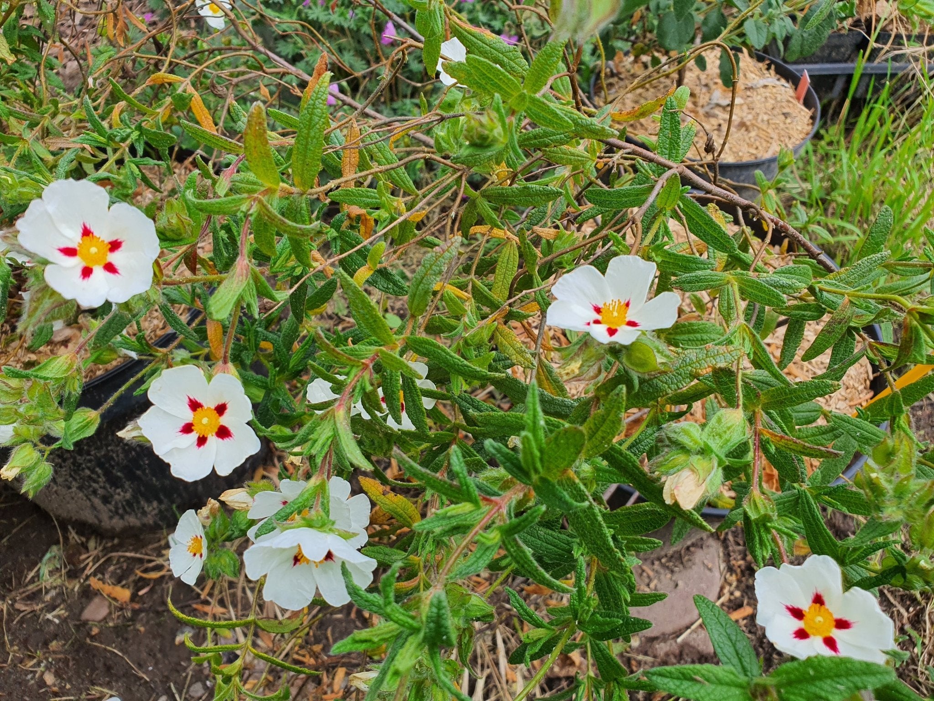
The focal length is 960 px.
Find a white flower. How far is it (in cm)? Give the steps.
Pixel: (90, 242)
Edges: (30, 203), (151, 283)
Apparent span = √((151 − 30)² + (283 − 203)²) = 145 px
True span ≈ 6.5 cm
Distance = focal length × true span / apparent span = 960 × 6.5 / 145 = 43.0 cm
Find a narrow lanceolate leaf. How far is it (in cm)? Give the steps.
Pixel: (311, 135)
Edges: (301, 189), (325, 73)
Apparent span = √((325 − 301)² + (189 − 73)²) = 118 px
True span ≈ 5.7 cm
Distance = focal length × true span / apparent span = 960 × 5.7 / 118 = 46.4 cm
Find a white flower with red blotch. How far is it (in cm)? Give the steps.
Pixel: (820, 612)
Edges: (755, 584), (894, 644)
Apparent span = √((894 − 755)² + (644 − 584)²) = 151 px
True span ≈ 6.6 cm
Distance = focal length × true span / apparent span = 960 × 6.6 / 151 = 42.0 cm
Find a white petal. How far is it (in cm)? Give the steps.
Pixel: (44, 235)
Edges: (25, 212), (71, 265)
Apparent span = √((71 − 25)² + (265 − 212)²) = 70 px
True span ≈ 3.1 cm
Distance = focal length × true span / apparent span = 960 × 3.1 / 70 = 42.5 cm
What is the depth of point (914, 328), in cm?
48.3
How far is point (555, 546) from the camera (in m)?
0.520
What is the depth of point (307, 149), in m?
0.464
